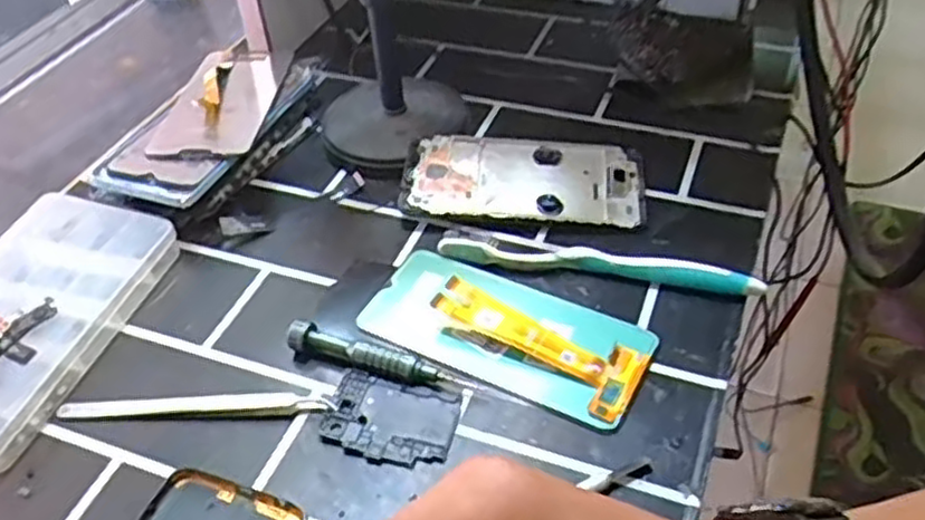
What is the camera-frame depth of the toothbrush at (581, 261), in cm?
46.6
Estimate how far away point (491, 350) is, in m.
0.429
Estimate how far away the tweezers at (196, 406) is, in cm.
41.4
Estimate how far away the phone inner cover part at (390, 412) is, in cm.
40.4
